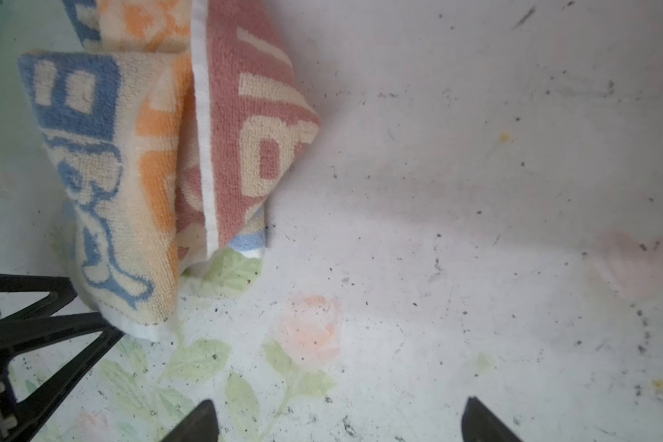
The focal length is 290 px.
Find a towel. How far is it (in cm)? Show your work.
Location: (174, 136)
Opposite edges: (58, 172), (311, 108)
Span in the image = sqrt((311 - 58)^2 + (172 - 108)^2) = 261 px
True span ≈ 11.5 cm
Distance = focal length * true span / span in the image = 290 * 11.5 / 261 = 12.8 cm
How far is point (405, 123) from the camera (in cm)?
15.3
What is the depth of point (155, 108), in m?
0.113
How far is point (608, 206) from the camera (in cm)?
14.0
